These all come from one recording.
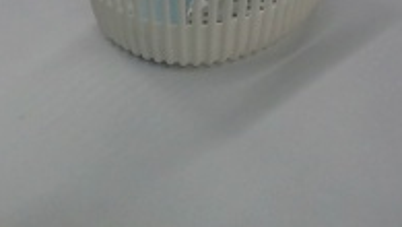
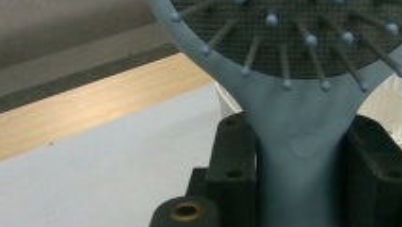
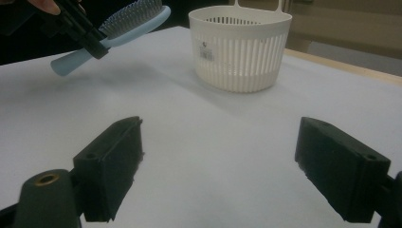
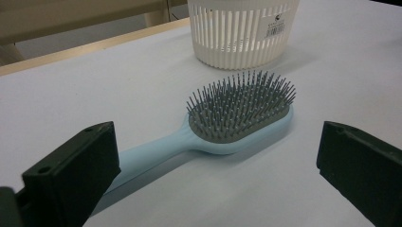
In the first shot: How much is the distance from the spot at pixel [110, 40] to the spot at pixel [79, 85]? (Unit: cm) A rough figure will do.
~4 centimetres.
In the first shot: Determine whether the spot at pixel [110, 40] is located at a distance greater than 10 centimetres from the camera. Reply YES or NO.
YES.
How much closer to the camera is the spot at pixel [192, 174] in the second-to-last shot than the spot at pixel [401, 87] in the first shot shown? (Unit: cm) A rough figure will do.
5 centimetres.
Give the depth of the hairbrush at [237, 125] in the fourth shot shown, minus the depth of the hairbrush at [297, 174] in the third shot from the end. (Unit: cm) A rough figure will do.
11 centimetres.
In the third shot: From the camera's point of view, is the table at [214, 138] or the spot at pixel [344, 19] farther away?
The spot at pixel [344, 19].
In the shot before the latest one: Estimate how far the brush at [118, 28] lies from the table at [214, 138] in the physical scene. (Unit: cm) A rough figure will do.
~24 centimetres.
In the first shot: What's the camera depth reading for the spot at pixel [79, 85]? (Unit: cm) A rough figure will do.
~25 centimetres.
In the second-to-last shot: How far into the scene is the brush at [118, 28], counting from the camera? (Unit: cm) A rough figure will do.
~33 centimetres.
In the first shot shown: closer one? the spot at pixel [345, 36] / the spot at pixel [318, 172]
The spot at pixel [318, 172].
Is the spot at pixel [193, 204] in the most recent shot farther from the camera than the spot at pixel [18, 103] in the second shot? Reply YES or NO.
NO.
